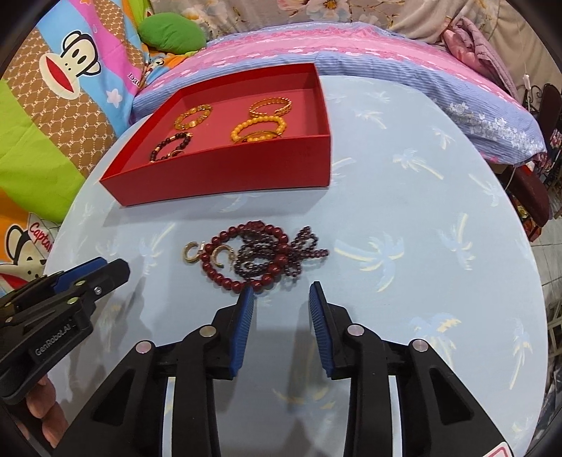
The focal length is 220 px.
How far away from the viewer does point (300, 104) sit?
266 millimetres

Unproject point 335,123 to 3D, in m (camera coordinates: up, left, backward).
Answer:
(0.133, -0.063, -0.228)

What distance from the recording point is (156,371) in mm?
59

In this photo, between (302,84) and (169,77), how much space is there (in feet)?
1.467

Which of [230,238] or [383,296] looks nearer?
[383,296]

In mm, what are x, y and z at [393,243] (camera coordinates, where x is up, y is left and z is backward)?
(-5, -81, -143)

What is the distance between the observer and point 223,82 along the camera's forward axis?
289mm

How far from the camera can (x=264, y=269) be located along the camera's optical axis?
0.143 meters

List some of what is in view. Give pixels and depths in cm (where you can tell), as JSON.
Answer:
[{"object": "dark red bead bracelet", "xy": [225, 281]}, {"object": "dark chair", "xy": [534, 197]}, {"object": "purple bead strand", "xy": [306, 250]}, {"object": "table", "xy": [404, 218], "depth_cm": 15.2}, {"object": "red tray", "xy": [228, 176], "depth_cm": 17.0}]

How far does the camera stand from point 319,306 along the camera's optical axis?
9.7 cm

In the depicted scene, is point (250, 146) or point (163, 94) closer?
point (250, 146)

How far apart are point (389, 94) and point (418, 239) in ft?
0.897

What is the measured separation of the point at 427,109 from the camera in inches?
9.40

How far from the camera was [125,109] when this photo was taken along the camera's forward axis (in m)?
0.382

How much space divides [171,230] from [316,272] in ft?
0.437

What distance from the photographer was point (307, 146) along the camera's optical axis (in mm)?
141

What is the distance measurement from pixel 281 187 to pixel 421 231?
0.394 ft

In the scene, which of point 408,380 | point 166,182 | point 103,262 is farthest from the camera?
point 166,182
